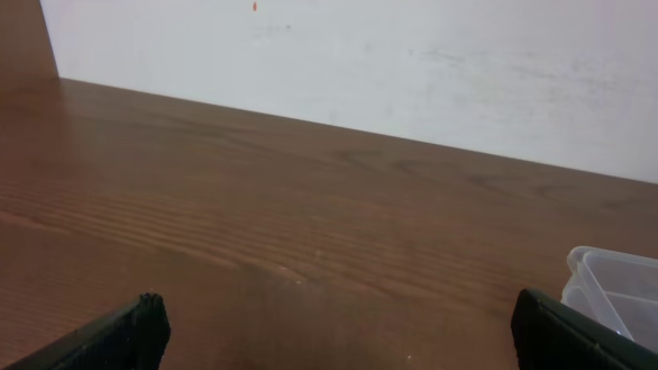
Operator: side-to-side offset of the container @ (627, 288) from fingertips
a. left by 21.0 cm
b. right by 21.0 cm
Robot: b.
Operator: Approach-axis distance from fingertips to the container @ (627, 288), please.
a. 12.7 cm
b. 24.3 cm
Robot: a.
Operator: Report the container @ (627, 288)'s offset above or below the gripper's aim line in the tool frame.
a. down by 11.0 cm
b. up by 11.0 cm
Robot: a.
